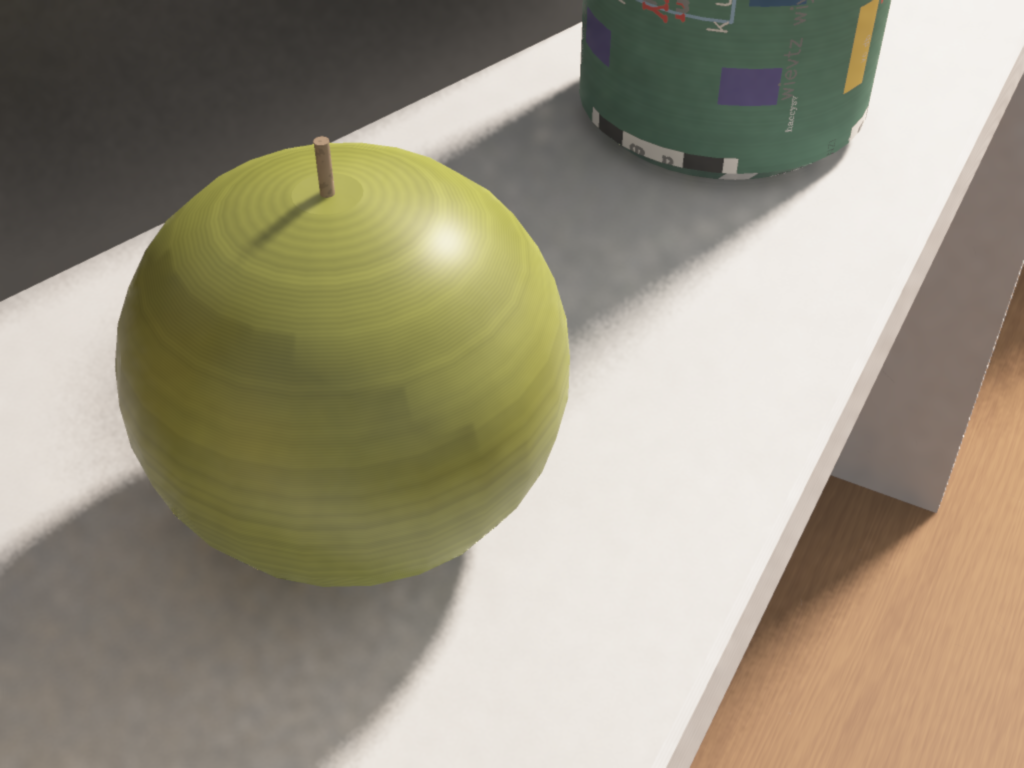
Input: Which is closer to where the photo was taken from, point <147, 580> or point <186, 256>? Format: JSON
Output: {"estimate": "point <186, 256>"}
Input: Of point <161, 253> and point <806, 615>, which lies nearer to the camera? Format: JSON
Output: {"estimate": "point <161, 253>"}
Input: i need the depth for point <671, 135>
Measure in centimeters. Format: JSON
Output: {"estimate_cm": 34.0}
